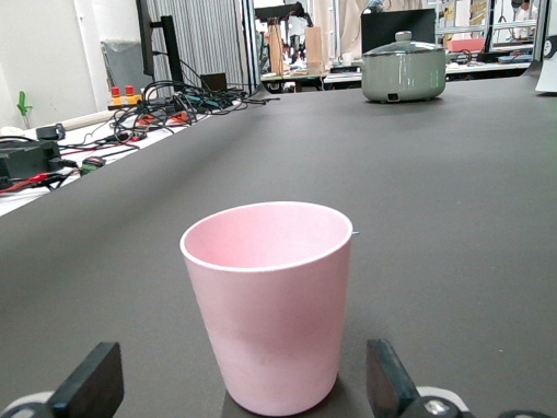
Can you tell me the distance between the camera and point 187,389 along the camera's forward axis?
0.213 metres

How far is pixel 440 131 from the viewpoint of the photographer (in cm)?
77.6

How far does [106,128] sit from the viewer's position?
4.395 ft

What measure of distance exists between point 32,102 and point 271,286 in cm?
315.7

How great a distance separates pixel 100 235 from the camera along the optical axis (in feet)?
1.399

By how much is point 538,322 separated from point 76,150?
3.248ft

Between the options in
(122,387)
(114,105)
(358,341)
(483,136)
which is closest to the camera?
(122,387)

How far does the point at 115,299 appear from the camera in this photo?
0.303 meters

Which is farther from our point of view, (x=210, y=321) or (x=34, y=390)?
(x=34, y=390)

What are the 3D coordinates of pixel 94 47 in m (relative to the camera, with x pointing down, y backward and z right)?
(-0.992, -2.580, -1.131)

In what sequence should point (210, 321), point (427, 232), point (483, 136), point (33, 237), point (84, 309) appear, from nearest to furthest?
1. point (210, 321)
2. point (84, 309)
3. point (427, 232)
4. point (33, 237)
5. point (483, 136)

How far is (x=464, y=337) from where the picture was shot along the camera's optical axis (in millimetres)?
232

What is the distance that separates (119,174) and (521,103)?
928mm

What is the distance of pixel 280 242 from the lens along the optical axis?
8.70 inches

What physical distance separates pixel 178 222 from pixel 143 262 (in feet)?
0.298

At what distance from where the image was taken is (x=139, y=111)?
1387mm

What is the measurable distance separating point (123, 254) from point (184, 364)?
0.178m

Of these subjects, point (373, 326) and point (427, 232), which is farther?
point (427, 232)

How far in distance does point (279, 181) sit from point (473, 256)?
290mm

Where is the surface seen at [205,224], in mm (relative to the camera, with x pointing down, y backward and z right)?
(8, -205, -36)

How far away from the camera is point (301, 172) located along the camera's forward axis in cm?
59.3

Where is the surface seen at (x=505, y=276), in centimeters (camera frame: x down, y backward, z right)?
(4.6, -28.8, 15.4)

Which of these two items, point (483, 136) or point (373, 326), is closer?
point (373, 326)
